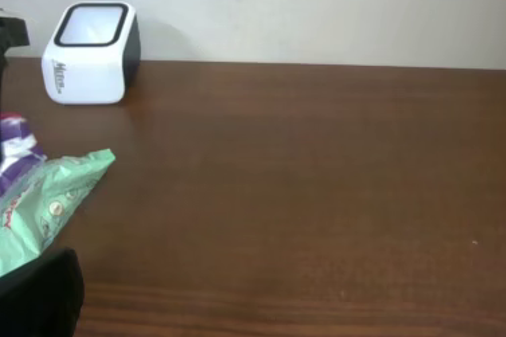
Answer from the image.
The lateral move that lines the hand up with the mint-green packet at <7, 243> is 18.9 centimeters to the left.
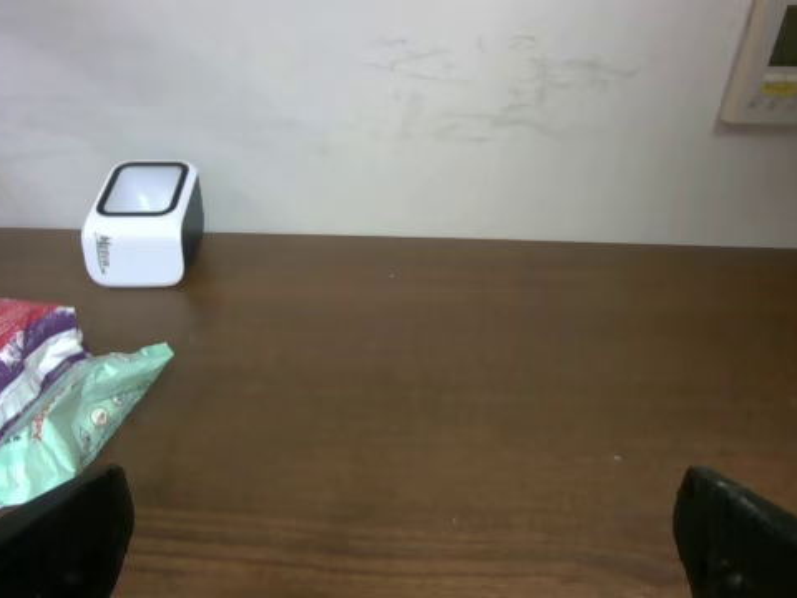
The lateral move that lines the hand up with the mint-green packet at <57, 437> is 18.5 centimeters to the left.
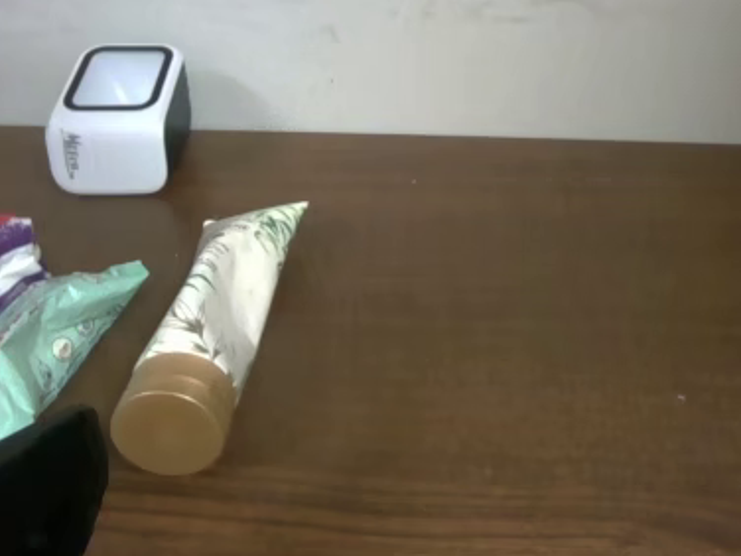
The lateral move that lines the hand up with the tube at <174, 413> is 10.5 centimeters to the left.
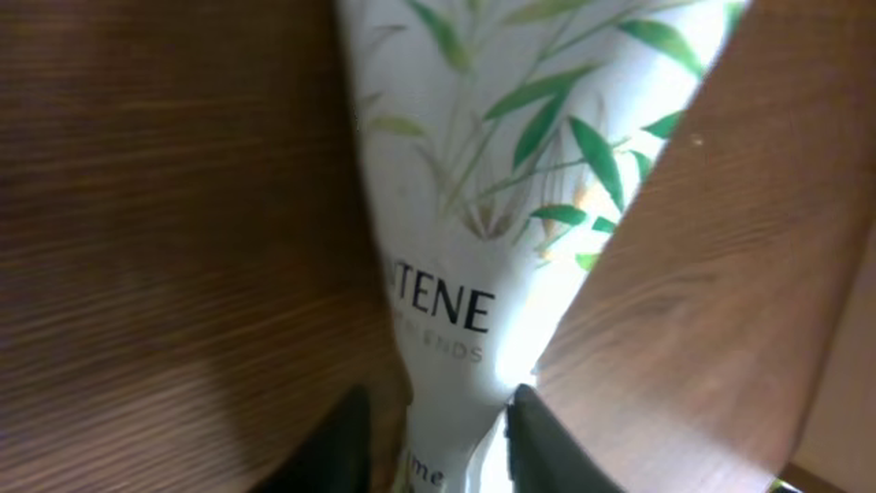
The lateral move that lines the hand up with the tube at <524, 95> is 1.6 centimeters to the right.
